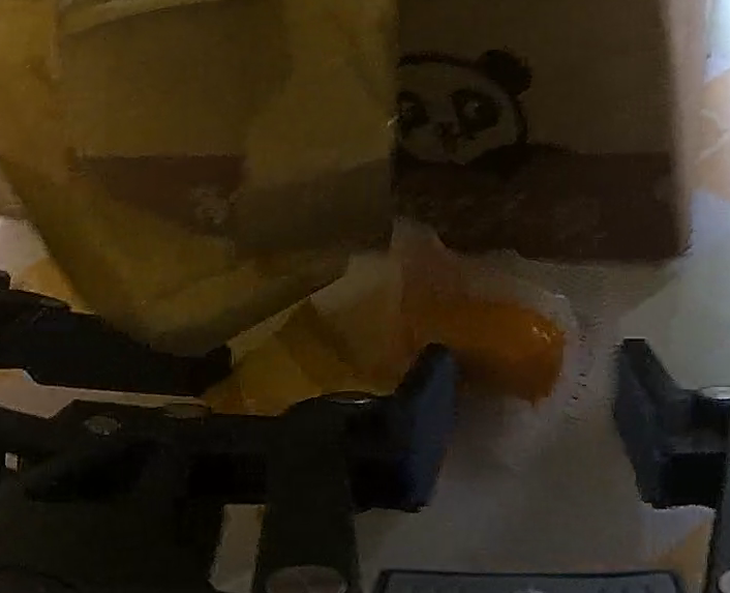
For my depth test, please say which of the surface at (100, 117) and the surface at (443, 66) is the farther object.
surface at (100, 117)
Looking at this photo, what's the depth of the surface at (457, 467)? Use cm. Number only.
17.0
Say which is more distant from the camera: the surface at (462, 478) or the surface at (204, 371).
surface at (204, 371)
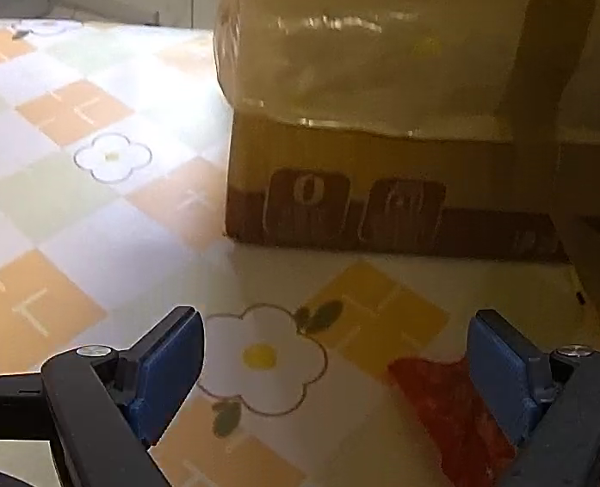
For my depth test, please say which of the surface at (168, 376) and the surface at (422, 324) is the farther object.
surface at (422, 324)
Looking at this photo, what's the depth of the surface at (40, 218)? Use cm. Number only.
30.0
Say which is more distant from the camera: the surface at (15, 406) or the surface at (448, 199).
surface at (448, 199)
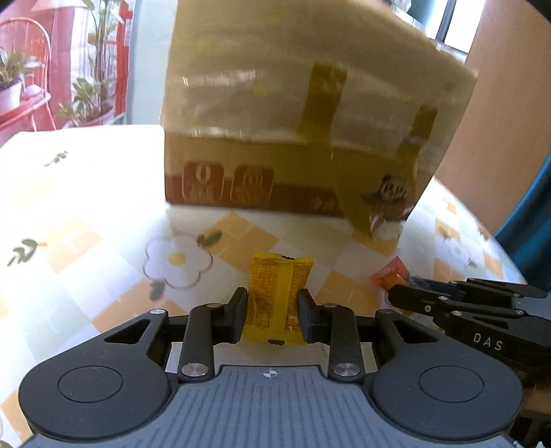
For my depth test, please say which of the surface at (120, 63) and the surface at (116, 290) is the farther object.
surface at (120, 63)
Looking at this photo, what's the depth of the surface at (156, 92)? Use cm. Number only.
123.8
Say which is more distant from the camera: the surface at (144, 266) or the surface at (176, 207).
surface at (176, 207)
